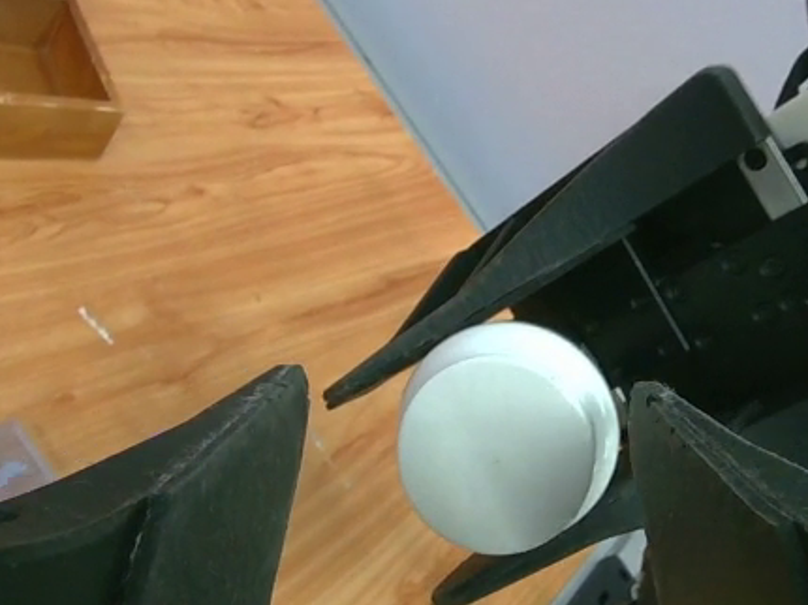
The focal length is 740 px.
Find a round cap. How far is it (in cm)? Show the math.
Position in the image: (510, 429)
Endpoints: (509, 322), (509, 553)
Span in the image = 553 - 322 = 231 px
True span: about 4.7 cm
Depth = focal length * true span / span in the image = 740 * 4.7 / 231 = 15.1 cm
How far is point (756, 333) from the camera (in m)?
0.188
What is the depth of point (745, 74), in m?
0.623
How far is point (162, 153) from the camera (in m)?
0.495
